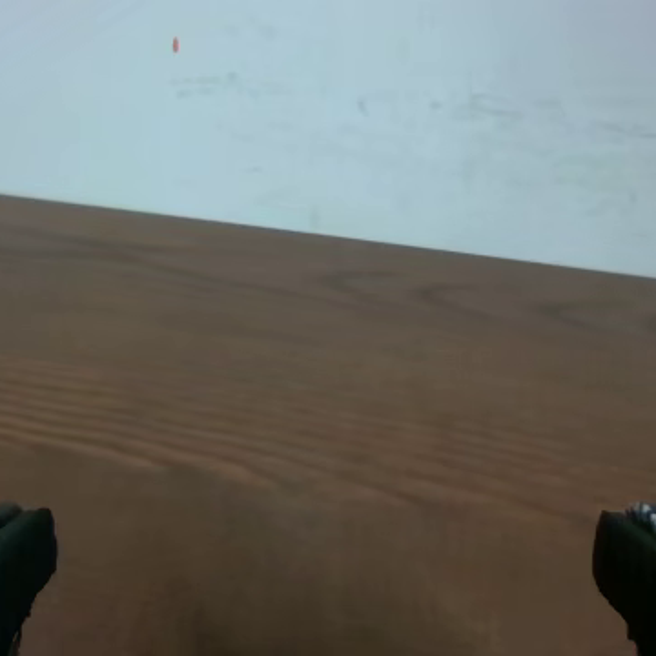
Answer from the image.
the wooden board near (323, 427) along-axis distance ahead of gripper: 229 mm.
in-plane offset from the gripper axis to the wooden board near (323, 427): Left: 4 mm; down: 142 mm.
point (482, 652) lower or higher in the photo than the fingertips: Lower.
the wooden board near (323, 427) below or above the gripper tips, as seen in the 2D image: Above.
